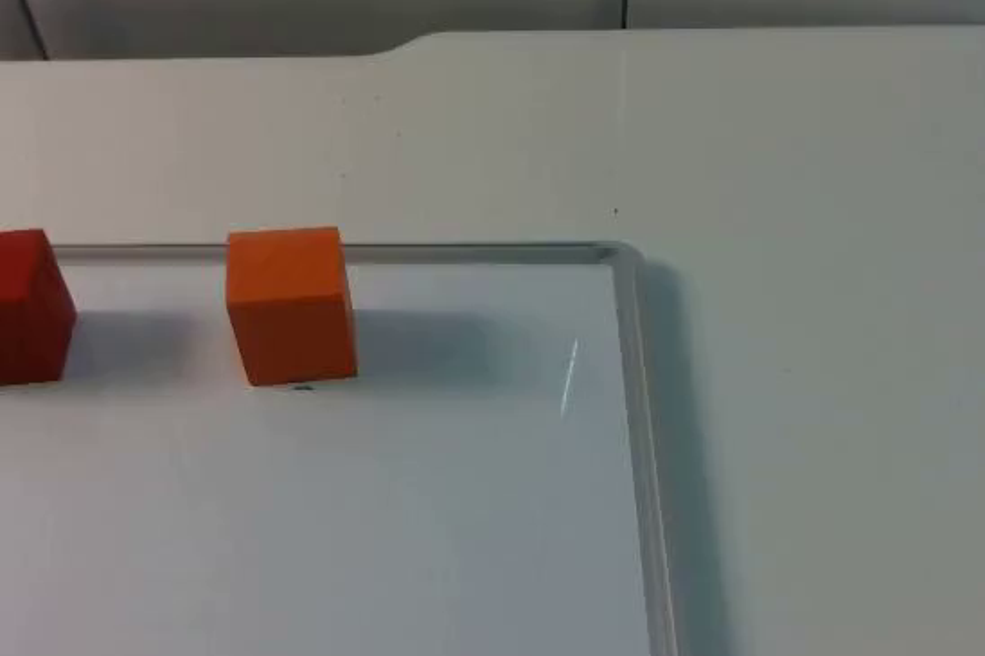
Input: Ignore everything else; how wide is the orange cube at (290,302)?
A) 10 millimetres B) 17 millimetres C) 29 millimetres D) 50 millimetres
Output: D
